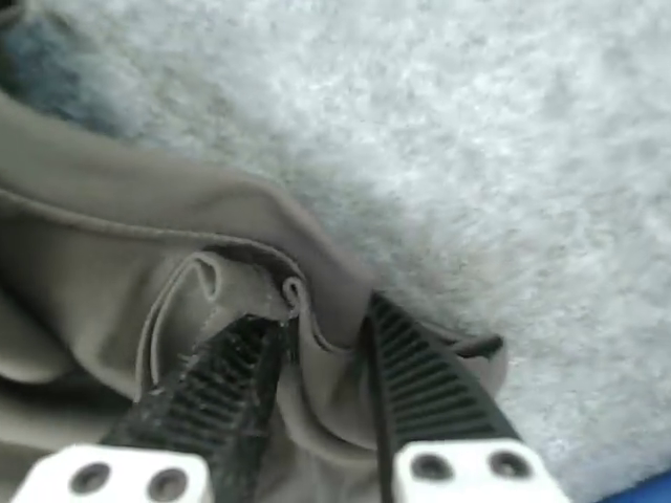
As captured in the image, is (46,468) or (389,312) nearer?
(46,468)

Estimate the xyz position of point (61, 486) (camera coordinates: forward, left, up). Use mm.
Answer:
(69, 39, -35)

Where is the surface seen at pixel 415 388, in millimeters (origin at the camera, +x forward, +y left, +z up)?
(94, -17, -28)

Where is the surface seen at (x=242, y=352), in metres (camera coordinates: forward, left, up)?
(0.107, 0.019, -0.024)

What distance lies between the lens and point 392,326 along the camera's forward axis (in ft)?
0.364

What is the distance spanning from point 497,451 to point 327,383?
54 mm

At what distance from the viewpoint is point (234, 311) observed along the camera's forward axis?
0.374ft

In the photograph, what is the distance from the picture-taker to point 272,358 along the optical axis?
0.112 metres

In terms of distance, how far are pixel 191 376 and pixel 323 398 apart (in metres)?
0.041

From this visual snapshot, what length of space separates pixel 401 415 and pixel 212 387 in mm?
37

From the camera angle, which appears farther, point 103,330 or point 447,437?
point 103,330

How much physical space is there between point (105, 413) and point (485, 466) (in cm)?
9.6

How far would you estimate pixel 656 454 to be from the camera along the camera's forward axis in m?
0.132

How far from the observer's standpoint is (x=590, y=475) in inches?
5.33

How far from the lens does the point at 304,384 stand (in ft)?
0.404

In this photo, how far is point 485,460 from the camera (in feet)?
0.248

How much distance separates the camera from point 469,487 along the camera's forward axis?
71mm

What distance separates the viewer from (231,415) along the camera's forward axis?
3.54 inches

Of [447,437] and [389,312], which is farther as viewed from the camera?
[389,312]

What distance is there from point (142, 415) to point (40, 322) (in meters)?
0.049
